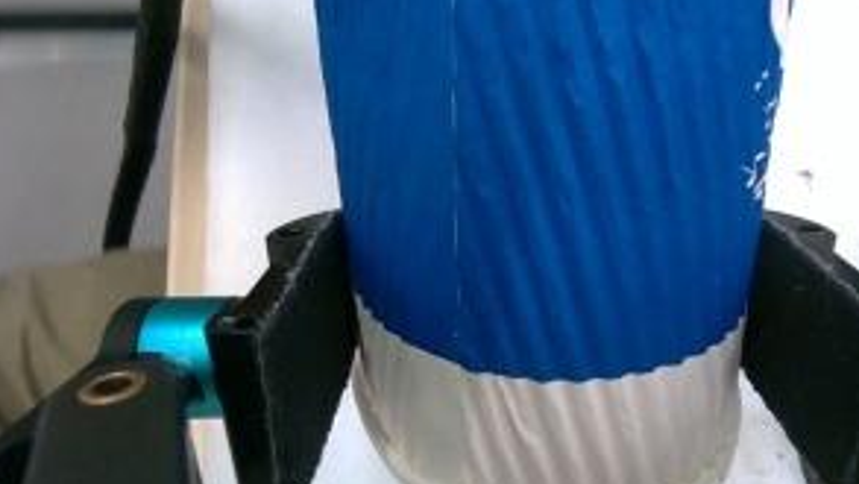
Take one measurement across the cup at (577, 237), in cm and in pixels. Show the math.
True span ~ 5.7 cm
Edges: (350, 237), (757, 237)
Span in pixels = 757 - 350 = 407 px
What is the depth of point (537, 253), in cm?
7.6
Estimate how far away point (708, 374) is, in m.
0.092
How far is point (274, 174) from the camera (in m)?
0.263
